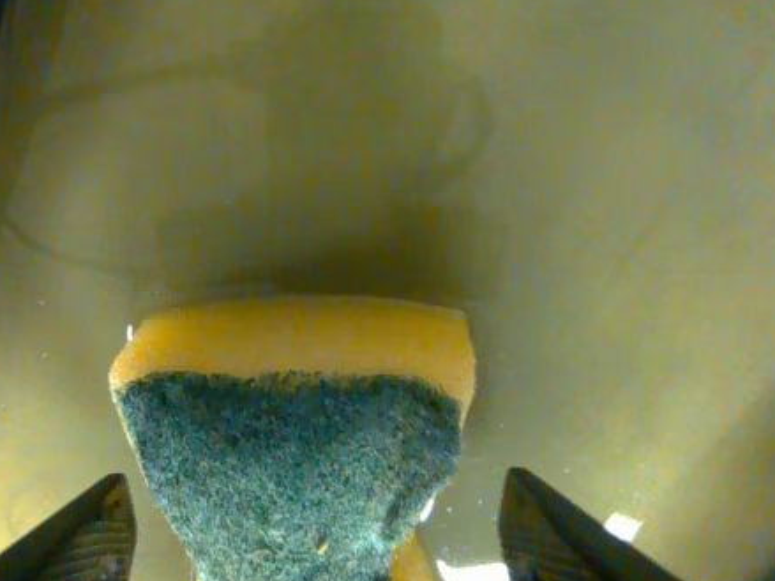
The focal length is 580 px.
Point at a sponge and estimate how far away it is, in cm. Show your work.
Location: (293, 396)
Edges: (138, 456), (456, 456)
Size in the image = 456 - 138 = 318 px
Real size ≈ 4.6 cm
Depth = focal length * real size / size in the image = 580 * 4.6 / 318 = 8.4 cm
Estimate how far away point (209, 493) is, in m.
0.083
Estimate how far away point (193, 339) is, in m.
0.084
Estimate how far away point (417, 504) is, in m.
0.084
